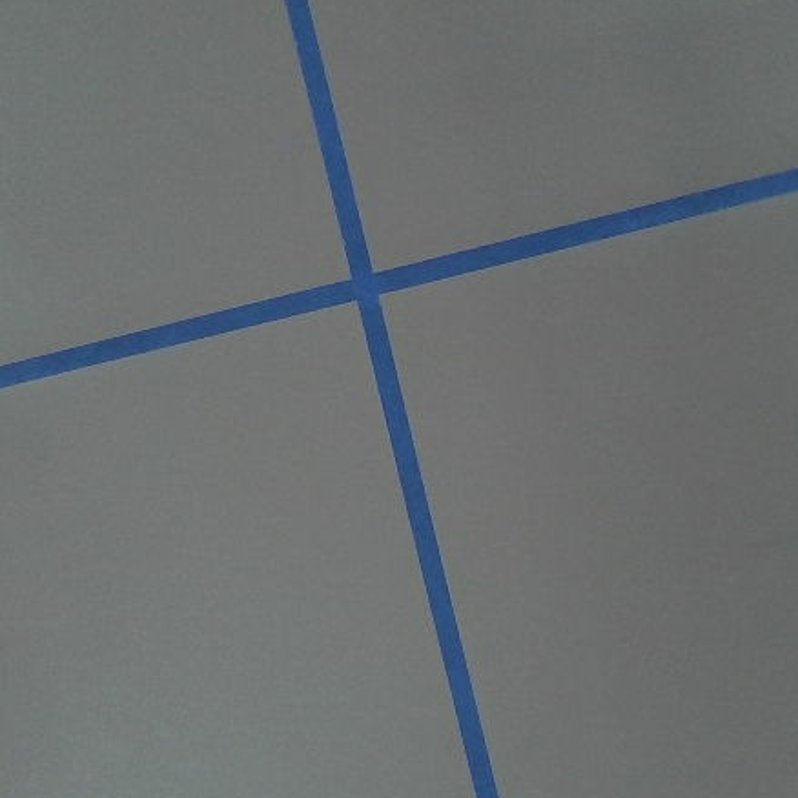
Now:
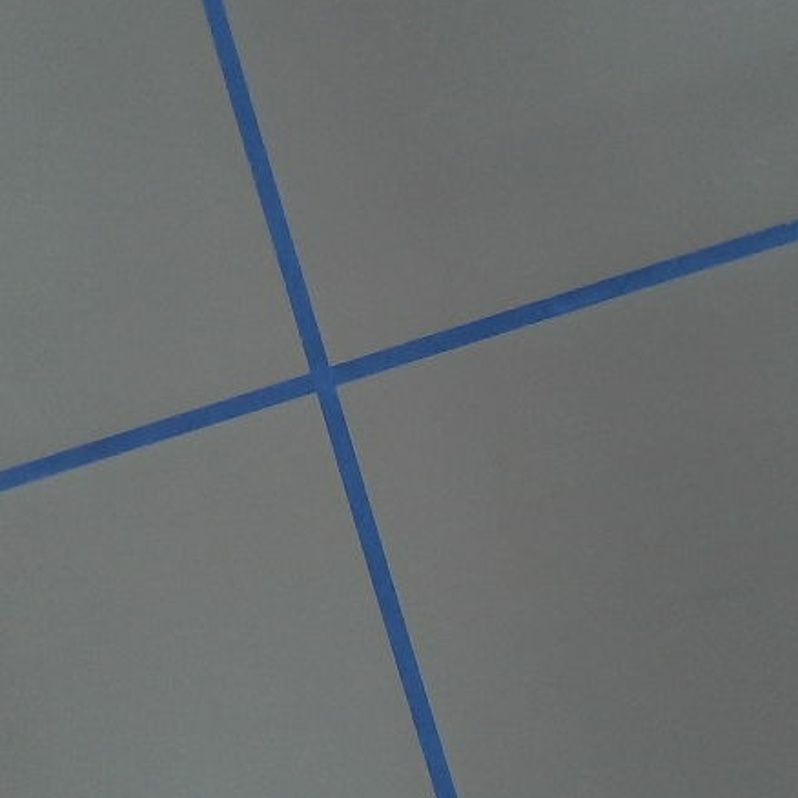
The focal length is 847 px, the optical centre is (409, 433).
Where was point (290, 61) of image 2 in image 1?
out of view
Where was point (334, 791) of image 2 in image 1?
[350, 727]
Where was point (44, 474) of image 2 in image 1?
[53, 371]
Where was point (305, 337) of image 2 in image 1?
[348, 239]
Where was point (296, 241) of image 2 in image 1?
[344, 130]
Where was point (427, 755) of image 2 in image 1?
[452, 694]
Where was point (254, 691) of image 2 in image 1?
[270, 617]
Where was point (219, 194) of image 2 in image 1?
[262, 71]
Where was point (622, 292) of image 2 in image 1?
[699, 211]
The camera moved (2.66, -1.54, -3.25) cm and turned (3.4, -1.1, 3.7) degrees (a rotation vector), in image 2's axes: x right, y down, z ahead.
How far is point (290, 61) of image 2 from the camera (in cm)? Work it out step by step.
Match in image 1: out of view, so can't triangulate
Depth by eye ≈ 41.9 cm
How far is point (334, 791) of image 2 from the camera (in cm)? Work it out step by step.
Match in image 1: (350, 727)
Lens distortion: small
With the camera's turn undone = (350, 727) rotated by (-3.4, 1.1, -3.7) degrees = (386, 787)
Parallax in x = 386 − 334 = 52 px
Pixels from centre = 386 − 409 = -23 px
Depth = (focal length × move right − pixels from centre × move ahead) ÷ parallax = (847 × 2.66 − (-23) × (-3.25)) ÷ 52 = (2253.02 − 74.75) ÷ 52 = 2178.27 ÷ 52 = 41.9 cm
